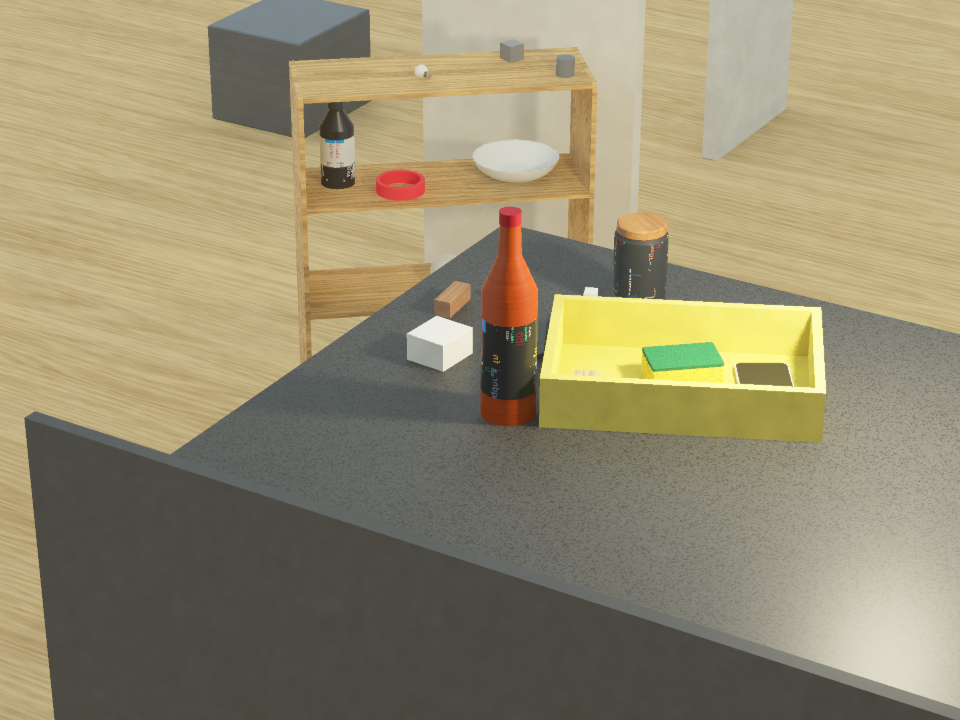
* **z offset pixel <22, 662> from the box @ <439, 343>:** 0.86 meters
* **camera range to the sponge @ <683, 363>:** 3.18 meters
* **measured depth of the bottle @ <509, 330>:** 3.04 meters
* **the sponge @ <683, 363> to the block @ <452, 299> straight line:** 0.40 meters
* **the block @ <452, 299> observed depth:** 3.40 meters
* **relative depth pixel <390, 284> wrt pixel <441, 366>:** 1.21 meters
* **pixel <441, 366> / the box @ <439, 343> distance:** 0.03 meters
